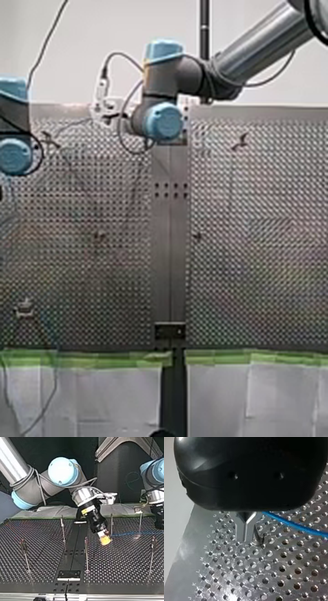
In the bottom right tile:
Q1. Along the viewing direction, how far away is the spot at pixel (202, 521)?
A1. 14.1 inches

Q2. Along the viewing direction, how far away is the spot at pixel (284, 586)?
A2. 10.6 inches

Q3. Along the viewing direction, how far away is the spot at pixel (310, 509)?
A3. 12.6 inches

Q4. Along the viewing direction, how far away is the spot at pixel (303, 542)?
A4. 11.7 inches

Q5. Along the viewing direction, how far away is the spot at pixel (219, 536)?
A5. 13.2 inches

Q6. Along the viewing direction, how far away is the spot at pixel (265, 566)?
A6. 11.5 inches

